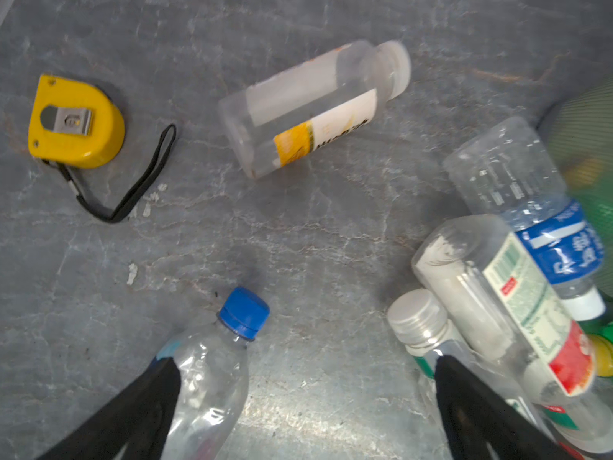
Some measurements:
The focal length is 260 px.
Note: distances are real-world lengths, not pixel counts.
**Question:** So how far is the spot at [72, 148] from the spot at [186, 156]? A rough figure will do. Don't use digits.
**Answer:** Eight centimetres.

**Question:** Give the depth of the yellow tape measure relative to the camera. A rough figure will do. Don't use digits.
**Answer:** Eighteen centimetres.

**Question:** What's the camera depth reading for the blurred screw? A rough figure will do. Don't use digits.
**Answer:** No blurred screw in view.

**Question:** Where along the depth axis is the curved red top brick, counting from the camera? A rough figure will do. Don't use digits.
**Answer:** Curved red top brick not visible.

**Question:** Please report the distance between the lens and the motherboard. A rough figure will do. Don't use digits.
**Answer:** No motherboard visible.

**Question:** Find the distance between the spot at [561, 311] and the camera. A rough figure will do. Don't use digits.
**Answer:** Eighteen centimetres.

